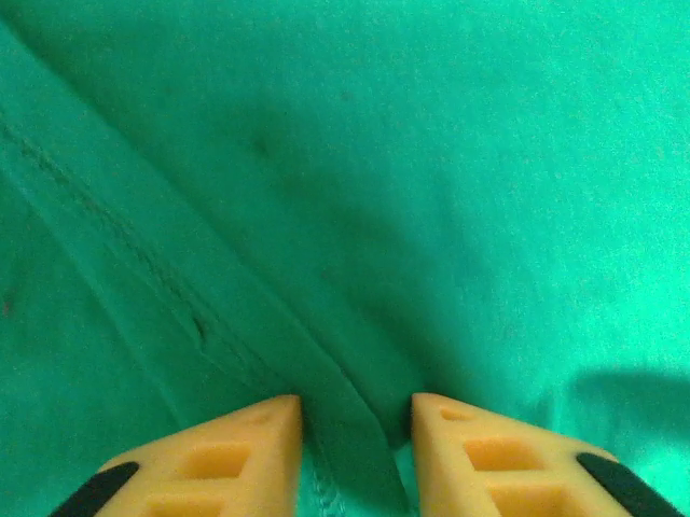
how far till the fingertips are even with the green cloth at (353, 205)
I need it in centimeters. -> 1.4 cm
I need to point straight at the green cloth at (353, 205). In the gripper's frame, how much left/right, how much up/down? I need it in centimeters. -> left by 0.1 cm, then up by 4.4 cm
